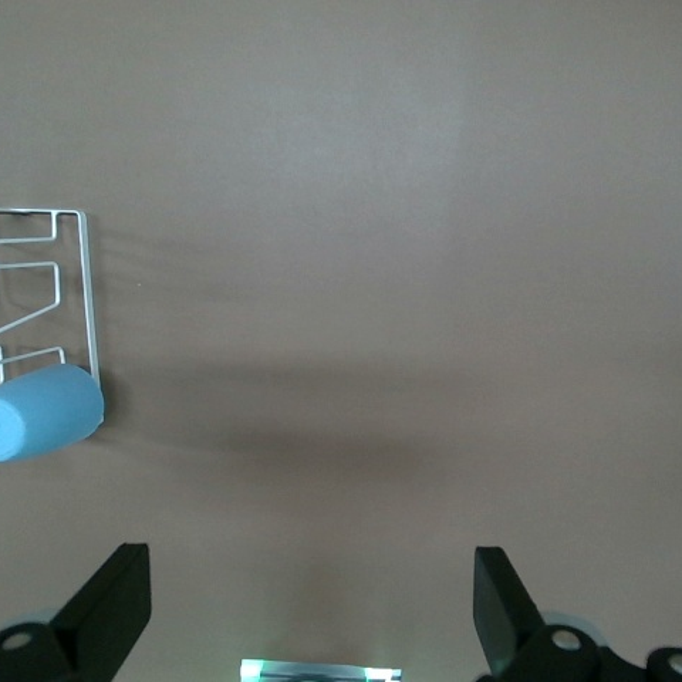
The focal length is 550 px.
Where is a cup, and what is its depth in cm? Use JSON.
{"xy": [34, 412], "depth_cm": 45.8}
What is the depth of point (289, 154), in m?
0.558
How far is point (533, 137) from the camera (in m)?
0.558
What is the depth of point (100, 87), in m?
0.542
